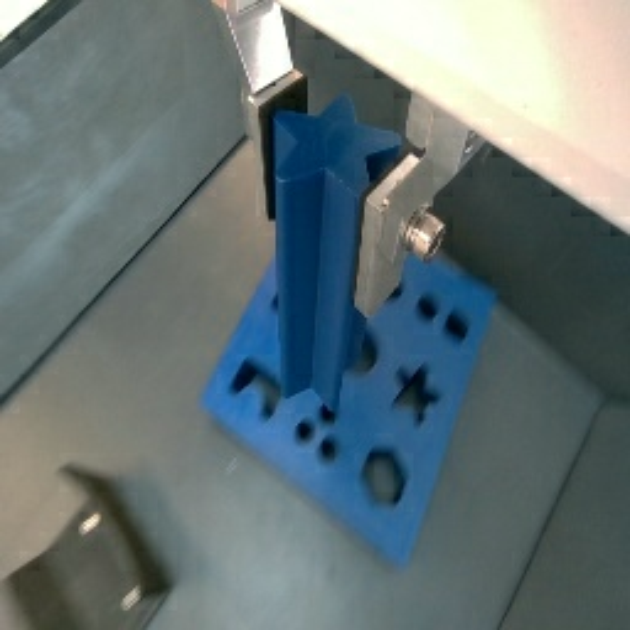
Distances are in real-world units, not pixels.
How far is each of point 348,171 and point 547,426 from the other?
404 mm

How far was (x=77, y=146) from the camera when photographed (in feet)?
1.518

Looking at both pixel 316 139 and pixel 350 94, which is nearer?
pixel 316 139

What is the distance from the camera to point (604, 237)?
0.342 meters

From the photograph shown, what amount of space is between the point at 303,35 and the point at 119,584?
510 mm

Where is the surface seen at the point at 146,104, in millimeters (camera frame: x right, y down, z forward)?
(-209, -204, 493)

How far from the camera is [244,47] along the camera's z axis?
12.1 cm

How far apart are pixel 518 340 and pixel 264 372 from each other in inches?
11.57

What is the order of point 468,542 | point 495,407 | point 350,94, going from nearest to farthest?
1. point 468,542
2. point 495,407
3. point 350,94

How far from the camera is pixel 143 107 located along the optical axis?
0.492 metres

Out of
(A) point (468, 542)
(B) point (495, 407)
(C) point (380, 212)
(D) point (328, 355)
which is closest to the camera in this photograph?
(C) point (380, 212)

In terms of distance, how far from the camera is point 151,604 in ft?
1.212

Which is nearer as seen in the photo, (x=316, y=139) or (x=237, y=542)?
(x=316, y=139)

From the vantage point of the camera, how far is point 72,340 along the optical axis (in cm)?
47.7

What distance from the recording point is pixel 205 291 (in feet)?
1.600

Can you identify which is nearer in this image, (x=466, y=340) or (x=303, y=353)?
(x=303, y=353)

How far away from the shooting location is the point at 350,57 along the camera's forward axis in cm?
44.1

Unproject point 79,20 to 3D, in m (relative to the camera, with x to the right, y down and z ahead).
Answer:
(-0.269, -0.261, 0.450)

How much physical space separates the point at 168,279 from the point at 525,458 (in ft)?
1.464

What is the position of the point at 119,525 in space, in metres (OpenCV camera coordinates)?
(-0.183, 0.154, 0.371)

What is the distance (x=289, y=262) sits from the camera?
0.131 meters

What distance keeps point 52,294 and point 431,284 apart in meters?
0.449

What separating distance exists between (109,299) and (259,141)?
17.05 inches
